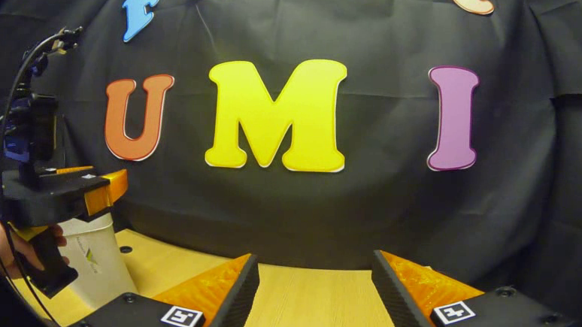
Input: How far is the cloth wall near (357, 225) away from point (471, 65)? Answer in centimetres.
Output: About 60.1cm
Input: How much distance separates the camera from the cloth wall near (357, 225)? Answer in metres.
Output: About 0.589m
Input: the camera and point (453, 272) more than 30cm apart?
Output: Yes
